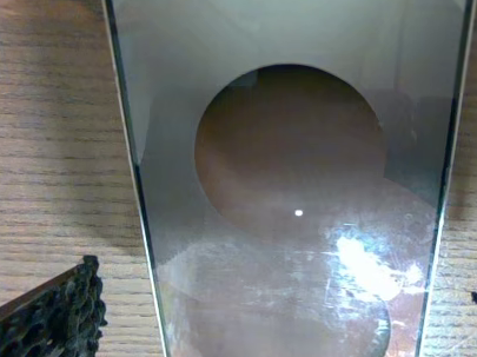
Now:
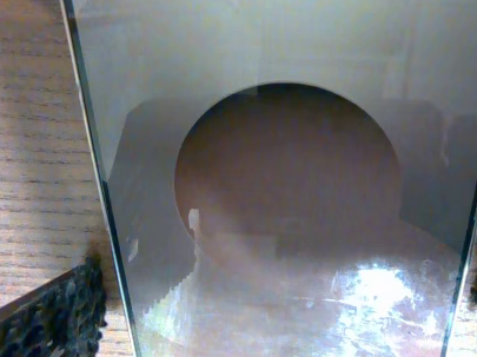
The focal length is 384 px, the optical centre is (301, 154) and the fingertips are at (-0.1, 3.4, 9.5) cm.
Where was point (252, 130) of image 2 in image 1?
[258, 107]
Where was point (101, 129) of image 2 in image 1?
[131, 108]
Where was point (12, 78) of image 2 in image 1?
[54, 67]
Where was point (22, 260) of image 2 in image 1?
[57, 230]
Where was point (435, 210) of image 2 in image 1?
[413, 170]
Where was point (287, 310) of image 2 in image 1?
[290, 264]
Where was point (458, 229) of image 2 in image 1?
[433, 186]
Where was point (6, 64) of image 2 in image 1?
[50, 55]
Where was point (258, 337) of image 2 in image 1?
[265, 290]
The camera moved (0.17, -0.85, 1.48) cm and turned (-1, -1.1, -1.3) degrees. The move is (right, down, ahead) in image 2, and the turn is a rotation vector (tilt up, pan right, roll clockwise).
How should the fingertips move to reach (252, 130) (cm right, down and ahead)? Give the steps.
Same point in image 1: (258, 107)
Lens distortion: small
Corrected for the turn = (258, 107) rotated by (1, 1.1, 1.3) degrees = (267, 99)
Shift in y = 99 - 130 = -31 px
Pixels from centre = 99 - 154 = -55 px
Depth = (focal length * move down - pixels from centre * move ahead) / shift = (384 * (-0.85) - (-55) * 1.48) / (-31) = (-326.4 - (-81.4)) / (-31) = -245 / (-31) = 7.9 cm
Right of the camera = (x - centre x) * depth / focal length = (252 - 301) * 7.9 / 384 = -1.0 cm
Down from the camera = (y - centre y) * depth / focal length = (130 - 154) * 7.9 / 384 = -0.5 cm
Offset = (right, down, depth) - fingertips = (-1.0, -0.5, 7.9) - (-0.1, 3.4, 9.5) = (-0.9, -3.9, -1.6) cm
Between the fingers? no
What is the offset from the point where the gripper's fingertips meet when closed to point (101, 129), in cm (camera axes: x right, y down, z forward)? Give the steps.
Same point in image 1: (131, 108)
Lens distortion: small
Corrected for the turn = (131, 108) rotated by (1, 1.1, 1.3) degrees = (141, 98)
Shift in x = 141 - 101 = 40 px
Pixels from centre = 141 - 301 = -160 px
Depth = (focal length * move right - pixels from centre * move ahead) / shift = (384 * 0.17 - (-160) * 1.48) / 40 = (65.28 - (-236.8)) / 40 = 302.08 / 40 = 7.6 cm
Right of the camera = (x - centre x) * depth / focal length = (101 - 301) * 7.6 / 384 = -4.0 cm
Down from the camera = (y - centre y) * depth / focal length = (129 - 154) * 7.6 / 384 = -0.5 cm
Offset = (right, down, depth) - fingertips = (-4.0, -0.5, 7.6) - (-0.1, 3.4, 9.5) = (-3.9, -3.9, -1.9) cm
Between the fingers? no
